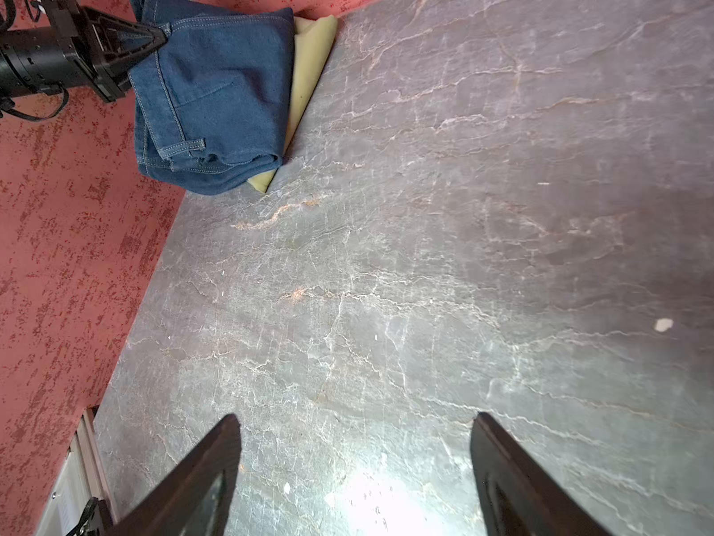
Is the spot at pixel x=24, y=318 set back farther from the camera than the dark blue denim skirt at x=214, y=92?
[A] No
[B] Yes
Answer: B
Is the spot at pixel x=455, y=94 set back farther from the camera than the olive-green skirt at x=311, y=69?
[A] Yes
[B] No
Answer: B
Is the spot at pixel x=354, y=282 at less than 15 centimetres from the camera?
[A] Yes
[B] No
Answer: B
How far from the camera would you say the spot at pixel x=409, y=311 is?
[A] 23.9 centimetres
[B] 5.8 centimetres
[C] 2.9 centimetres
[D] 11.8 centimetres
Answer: A
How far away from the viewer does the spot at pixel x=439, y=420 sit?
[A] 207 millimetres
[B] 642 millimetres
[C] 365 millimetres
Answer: A
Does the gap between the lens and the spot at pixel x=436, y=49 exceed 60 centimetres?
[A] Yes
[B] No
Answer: B
